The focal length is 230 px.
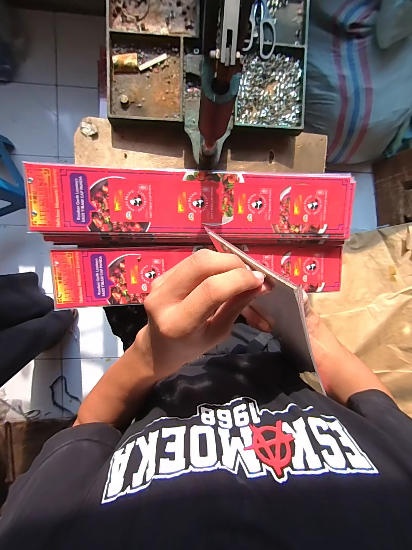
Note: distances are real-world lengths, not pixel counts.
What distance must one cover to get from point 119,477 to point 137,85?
568 millimetres

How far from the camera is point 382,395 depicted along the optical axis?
34.6cm

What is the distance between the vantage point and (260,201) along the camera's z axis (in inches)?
17.28

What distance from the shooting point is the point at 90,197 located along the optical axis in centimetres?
40.3

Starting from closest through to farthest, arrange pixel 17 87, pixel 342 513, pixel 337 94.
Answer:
pixel 342 513
pixel 337 94
pixel 17 87

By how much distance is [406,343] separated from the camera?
1.168m

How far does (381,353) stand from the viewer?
120.7cm

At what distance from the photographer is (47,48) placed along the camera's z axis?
1103mm

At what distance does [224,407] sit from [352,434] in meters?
0.132

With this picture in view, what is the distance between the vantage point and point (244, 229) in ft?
1.456

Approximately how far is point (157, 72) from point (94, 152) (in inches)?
7.33

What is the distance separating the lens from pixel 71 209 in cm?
40.2

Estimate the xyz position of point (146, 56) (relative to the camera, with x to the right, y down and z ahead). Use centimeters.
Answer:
(-10.7, -39.4, 42.0)

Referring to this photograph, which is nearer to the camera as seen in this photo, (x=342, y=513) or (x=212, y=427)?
(x=342, y=513)

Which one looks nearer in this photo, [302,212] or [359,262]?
[302,212]

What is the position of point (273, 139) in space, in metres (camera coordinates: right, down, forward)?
(0.131, -0.261, 0.451)

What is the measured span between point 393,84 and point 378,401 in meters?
1.168

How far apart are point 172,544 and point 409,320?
1435 millimetres

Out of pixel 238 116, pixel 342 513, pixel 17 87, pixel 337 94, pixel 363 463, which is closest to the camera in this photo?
pixel 342 513

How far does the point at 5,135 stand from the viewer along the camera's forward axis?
110.7 centimetres

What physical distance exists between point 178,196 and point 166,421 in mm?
345

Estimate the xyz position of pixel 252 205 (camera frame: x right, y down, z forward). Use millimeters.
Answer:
(88, -132, 439)

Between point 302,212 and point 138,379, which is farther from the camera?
point 302,212
